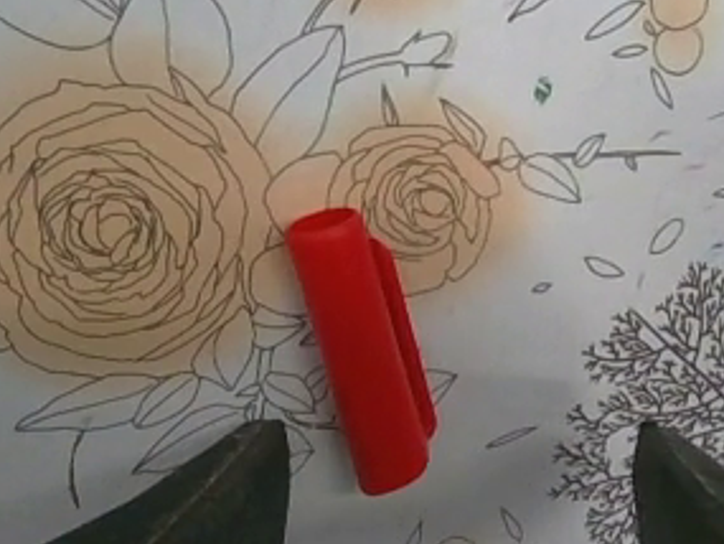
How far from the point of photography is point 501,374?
0.16 m

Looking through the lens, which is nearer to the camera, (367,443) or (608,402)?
(367,443)

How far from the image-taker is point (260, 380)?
149mm

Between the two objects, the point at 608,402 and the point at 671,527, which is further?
the point at 608,402

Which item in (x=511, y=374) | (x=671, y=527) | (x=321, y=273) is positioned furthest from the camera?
(x=511, y=374)

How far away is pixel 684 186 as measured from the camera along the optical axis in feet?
0.52

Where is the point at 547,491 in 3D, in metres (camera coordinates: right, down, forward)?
(0.032, 0.038, 0.169)

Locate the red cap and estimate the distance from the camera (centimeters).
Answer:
(364, 349), 14.1 centimeters

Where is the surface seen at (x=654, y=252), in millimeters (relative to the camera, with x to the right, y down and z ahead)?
(48, -3, 161)

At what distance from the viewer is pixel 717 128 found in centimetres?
15.8

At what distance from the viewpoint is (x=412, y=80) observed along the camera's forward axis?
0.14m

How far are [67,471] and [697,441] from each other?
0.11 m

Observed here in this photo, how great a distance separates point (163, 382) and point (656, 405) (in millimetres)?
84

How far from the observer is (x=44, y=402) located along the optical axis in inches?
5.57

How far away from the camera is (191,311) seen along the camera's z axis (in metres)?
0.14

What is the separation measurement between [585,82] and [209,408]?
74 millimetres

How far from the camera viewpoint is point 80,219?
0.14 m

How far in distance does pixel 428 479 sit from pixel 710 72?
0.260 feet
